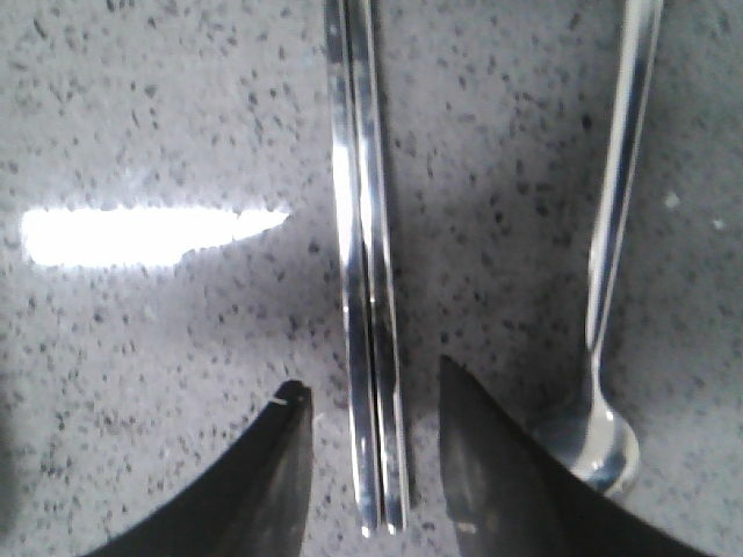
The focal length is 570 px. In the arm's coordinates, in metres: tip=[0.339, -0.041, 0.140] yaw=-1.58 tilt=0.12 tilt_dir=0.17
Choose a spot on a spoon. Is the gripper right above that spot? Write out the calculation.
Spoon: pixel (586, 435)
Where the gripper would land: (383, 367)
Gap right in the picture ≈ 0.051 m
Gap up in the picture ≈ -0.020 m
Picture right, in the arm's axes = (cos(yaw), sin(yaw)) = (cos(-1.58), sin(-1.58)) = (-0.009, -1.000)
Picture up, in the arm's axes = (-sin(yaw), cos(yaw)) = (1.000, -0.009)
Move = gap right × picture right + gap up × picture up = 0.051 × (-0.009, -1.000) + (-0.020) × (1.000, -0.009) = (-0.020, -0.051) m
Target = tip + move = (0.339, -0.041) + (-0.020, -0.051) = (0.319, -0.092) m
Distance to move = √((-0.020)² + (-0.051)²) = 0.055 m
Lined up (within 0.02 m)? 0.055 ≥ 0.02, so no
